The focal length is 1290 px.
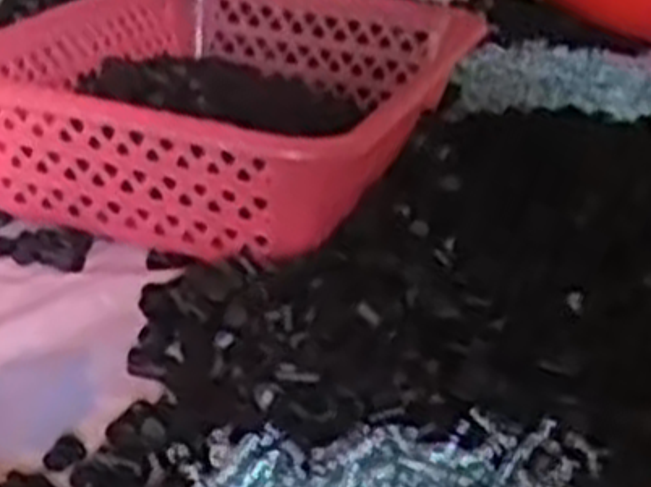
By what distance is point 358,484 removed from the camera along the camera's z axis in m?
0.411

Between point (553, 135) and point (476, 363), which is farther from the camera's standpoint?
point (553, 135)

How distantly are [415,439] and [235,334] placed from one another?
4.50 inches

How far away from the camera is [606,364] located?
0.520m

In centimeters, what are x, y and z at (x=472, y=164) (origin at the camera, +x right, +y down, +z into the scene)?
(7.5, -4.0, 66.8)

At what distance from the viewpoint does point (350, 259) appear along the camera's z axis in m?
0.586

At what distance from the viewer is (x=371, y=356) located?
0.488 m

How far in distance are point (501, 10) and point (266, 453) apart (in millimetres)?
749

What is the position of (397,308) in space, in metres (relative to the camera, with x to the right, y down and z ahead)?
(0.030, 0.027, 0.543)

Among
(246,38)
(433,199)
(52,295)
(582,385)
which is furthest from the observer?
(246,38)

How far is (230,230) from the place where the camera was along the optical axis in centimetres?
57.2

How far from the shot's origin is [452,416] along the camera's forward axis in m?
0.453

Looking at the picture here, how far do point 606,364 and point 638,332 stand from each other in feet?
0.094

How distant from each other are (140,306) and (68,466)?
11.9 cm

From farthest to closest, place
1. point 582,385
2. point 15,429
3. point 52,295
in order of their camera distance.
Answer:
1. point 52,295
2. point 582,385
3. point 15,429

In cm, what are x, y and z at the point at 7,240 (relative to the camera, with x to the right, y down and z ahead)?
(-14.8, -0.2, 59.8)

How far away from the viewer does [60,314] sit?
21.23 inches

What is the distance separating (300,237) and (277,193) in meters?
0.027

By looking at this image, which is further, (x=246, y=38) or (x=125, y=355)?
(x=246, y=38)

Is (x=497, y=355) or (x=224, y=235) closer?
(x=497, y=355)

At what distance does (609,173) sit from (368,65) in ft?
0.608

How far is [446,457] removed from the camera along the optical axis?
43.1 centimetres

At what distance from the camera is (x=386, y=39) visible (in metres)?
0.769
